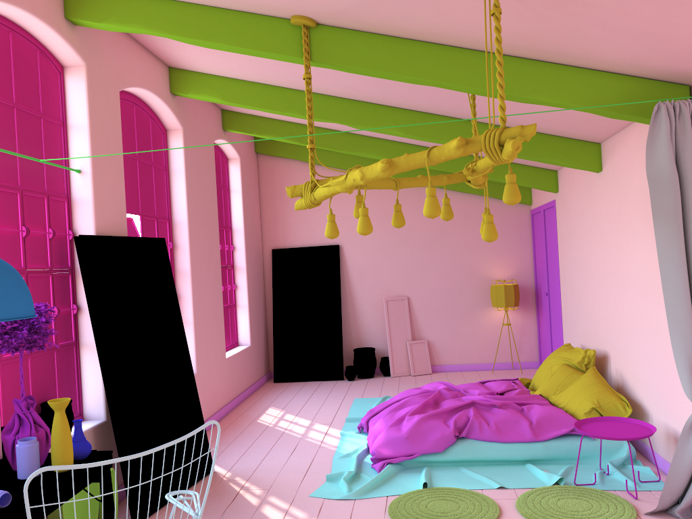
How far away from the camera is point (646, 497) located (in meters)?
4.45

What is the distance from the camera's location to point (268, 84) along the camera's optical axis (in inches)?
253

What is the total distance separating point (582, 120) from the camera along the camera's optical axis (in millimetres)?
5409

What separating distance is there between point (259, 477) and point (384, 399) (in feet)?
9.89

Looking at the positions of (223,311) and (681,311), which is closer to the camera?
(681,311)

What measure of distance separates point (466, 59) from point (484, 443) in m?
3.27

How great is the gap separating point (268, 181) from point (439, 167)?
337 cm

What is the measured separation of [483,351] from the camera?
32.3 feet

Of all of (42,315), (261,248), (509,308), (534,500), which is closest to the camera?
(42,315)

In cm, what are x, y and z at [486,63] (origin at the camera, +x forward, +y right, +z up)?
(335, 79, 114)

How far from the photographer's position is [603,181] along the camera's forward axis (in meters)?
6.04

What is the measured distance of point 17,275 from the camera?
8.51ft

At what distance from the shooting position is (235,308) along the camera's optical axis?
30.2 ft

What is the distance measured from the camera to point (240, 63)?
5.82 meters

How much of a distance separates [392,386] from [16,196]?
6.09 metres

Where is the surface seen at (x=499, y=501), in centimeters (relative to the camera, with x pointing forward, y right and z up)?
(452, 116, -177)

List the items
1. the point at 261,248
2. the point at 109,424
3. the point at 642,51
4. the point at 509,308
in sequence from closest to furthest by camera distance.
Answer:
the point at 642,51, the point at 109,424, the point at 509,308, the point at 261,248

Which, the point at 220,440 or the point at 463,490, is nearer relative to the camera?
the point at 463,490

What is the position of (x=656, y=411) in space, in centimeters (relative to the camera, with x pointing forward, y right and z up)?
(502, 260, -122)

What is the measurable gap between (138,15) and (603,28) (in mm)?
3257

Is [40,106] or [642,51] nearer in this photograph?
[642,51]

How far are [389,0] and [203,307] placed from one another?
4551mm

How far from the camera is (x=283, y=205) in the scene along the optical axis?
10.2 metres
